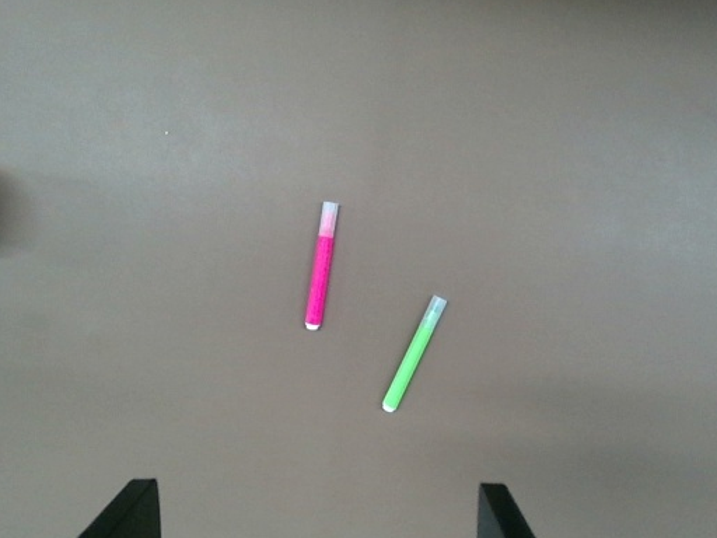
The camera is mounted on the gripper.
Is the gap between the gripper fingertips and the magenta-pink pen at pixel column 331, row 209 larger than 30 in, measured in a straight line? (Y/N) N
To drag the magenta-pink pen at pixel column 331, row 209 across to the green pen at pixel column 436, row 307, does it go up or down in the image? down
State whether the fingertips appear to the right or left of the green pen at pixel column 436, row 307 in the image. left
